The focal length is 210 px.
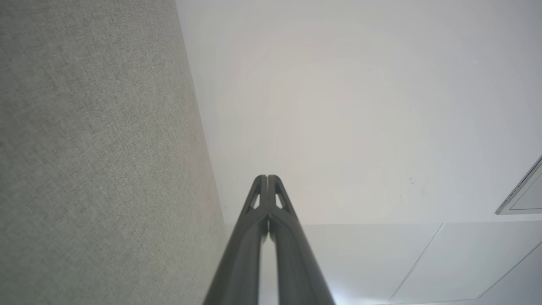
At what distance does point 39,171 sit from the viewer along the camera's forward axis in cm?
11.5

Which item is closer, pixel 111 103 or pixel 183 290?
pixel 111 103

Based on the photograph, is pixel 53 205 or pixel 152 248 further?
pixel 152 248

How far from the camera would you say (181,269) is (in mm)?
270

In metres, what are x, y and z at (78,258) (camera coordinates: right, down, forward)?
(-0.132, 0.077, 0.136)

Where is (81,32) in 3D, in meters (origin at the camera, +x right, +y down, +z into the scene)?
(-0.133, -0.081, 0.140)

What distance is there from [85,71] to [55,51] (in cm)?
2.2

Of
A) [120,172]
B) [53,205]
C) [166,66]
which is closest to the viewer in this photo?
[53,205]

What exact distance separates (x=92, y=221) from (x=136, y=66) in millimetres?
141

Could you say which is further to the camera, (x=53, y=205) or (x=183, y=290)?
(x=183, y=290)

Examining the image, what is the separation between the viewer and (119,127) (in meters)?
0.174

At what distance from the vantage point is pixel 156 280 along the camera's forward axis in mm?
217

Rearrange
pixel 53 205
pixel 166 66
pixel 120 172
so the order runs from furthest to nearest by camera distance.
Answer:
pixel 166 66, pixel 120 172, pixel 53 205

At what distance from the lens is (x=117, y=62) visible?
173mm

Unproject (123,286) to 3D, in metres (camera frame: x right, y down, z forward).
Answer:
(-0.127, 0.122, 0.174)

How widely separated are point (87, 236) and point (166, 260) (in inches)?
4.51

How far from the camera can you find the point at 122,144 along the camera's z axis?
6.96 inches

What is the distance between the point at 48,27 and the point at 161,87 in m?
0.125

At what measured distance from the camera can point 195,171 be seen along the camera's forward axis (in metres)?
0.329

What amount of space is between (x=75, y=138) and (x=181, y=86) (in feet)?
0.585

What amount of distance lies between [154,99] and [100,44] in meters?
0.076

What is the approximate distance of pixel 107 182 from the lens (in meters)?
0.161

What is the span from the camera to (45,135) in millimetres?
118
